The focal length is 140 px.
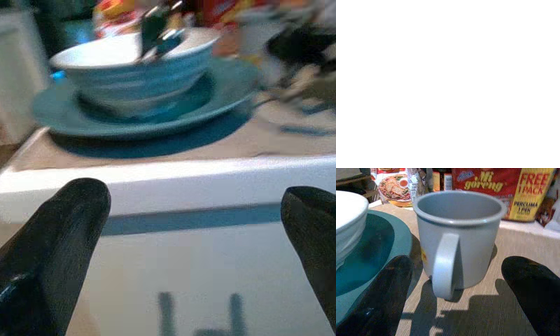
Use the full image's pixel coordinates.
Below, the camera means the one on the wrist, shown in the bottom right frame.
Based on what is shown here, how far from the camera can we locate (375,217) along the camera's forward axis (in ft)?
0.677

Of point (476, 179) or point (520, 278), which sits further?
point (476, 179)

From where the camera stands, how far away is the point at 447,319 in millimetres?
119

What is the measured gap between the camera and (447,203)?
0.159m

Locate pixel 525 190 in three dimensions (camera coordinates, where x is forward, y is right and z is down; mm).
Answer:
(244, 132, -103)

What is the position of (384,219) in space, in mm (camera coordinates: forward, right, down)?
(199, -89, -42)

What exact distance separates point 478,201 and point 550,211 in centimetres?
17.8

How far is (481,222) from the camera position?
9.9cm

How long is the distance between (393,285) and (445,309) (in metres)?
0.072

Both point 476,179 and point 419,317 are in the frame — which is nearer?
point 419,317

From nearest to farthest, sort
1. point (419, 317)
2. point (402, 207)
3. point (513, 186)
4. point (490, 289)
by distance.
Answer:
1. point (419, 317)
2. point (490, 289)
3. point (513, 186)
4. point (402, 207)

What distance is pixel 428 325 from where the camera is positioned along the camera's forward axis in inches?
4.53

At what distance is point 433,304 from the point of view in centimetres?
12.9

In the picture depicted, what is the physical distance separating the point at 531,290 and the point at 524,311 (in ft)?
0.056

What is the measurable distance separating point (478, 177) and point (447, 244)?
0.700 ft

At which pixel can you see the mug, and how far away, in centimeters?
(458, 237), 10.1 centimeters

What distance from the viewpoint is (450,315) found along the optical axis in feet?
0.401

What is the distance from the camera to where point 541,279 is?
2.70 inches
